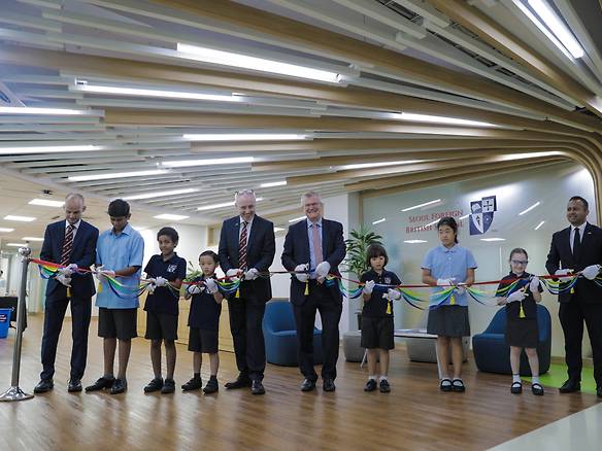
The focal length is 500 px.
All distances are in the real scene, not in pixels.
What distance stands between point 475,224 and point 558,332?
78.5 inches

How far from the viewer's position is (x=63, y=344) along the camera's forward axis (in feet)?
29.0

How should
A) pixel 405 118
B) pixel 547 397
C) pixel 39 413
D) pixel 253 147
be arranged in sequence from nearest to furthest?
pixel 39 413, pixel 547 397, pixel 405 118, pixel 253 147

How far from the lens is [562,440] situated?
2.82 meters

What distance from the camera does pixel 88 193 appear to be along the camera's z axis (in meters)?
9.84

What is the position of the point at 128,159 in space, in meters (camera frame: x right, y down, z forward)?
(-2.58, -0.99, 7.50)

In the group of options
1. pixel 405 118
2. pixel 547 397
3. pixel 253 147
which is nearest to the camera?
pixel 547 397

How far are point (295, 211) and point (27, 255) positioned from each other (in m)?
7.98

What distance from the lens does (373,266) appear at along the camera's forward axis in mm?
4486

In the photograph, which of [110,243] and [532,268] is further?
[532,268]

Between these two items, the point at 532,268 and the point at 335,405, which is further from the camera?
the point at 532,268

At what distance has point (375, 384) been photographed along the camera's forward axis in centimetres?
433

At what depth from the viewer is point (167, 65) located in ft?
14.6

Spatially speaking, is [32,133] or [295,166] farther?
[295,166]

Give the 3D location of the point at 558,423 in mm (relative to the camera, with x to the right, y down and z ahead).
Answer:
(1650, 1273, 3188)

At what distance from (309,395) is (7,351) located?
580 centimetres

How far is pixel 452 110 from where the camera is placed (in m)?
5.48

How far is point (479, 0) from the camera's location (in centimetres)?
348

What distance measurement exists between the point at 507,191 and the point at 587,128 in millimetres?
2125

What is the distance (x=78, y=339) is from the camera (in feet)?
13.6

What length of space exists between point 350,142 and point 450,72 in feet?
7.10

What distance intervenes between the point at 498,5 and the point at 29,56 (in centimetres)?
373

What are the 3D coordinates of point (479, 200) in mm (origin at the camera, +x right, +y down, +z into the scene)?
(2892, -408, 8049)
